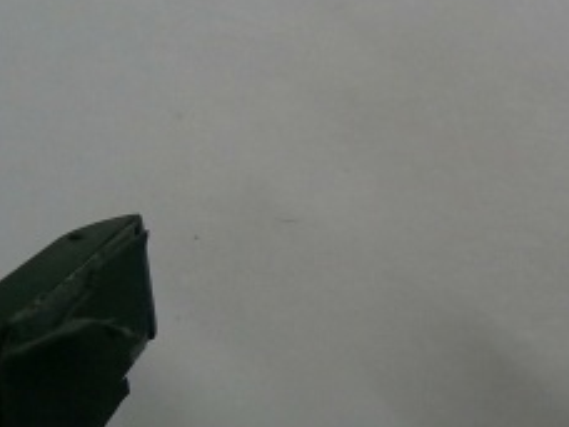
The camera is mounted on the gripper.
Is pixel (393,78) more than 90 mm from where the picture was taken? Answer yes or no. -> yes
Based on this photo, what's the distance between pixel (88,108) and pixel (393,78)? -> Best guess: 10.3 cm.
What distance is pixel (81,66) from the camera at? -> Approximately 20.3 cm.
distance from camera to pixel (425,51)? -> Approximately 17.8 cm.
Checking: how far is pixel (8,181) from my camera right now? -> I'd estimate 18.6 cm.
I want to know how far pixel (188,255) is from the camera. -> The depth is 16.3 cm.
